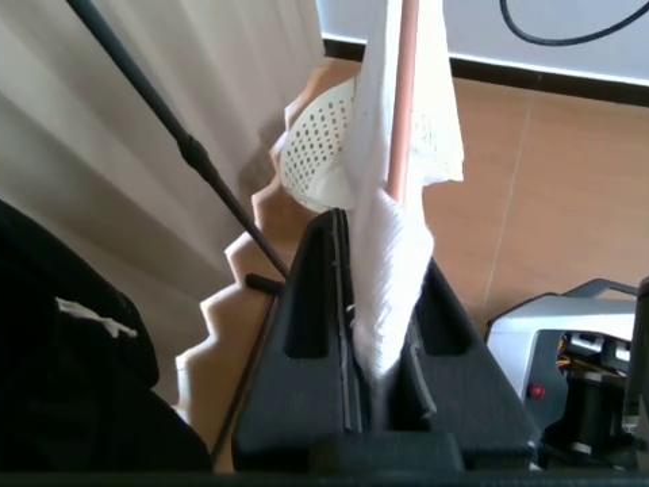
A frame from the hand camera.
[request] dist the point at (x=469, y=302) to the point at (x=341, y=50) in metres?
[reply] 1.04 m
[request] Next, the distance between the point at (x=537, y=230) and the point at (x=218, y=425). (Unit: metres)
[reply] 1.10 m
[request] Kindly provide the distance between the point at (x=479, y=240) and the point at (x=214, y=352). (Unit: metres)
[reply] 0.88 m
[request] Along the viewing direction, how far away is the point at (x=537, y=230) in metres?
[reply] 1.31 m
[request] Check which of the point at (x=341, y=50) and the point at (x=469, y=302) is farther from the camera.
[reply] the point at (x=341, y=50)
[request] What's the depth of the point at (x=479, y=240) in this frame in metres?
[reply] 1.34 m
[request] Is the distance from the camera to the point at (x=527, y=323) greater than the distance to the point at (x=218, y=425)? (Y/N)
[reply] N
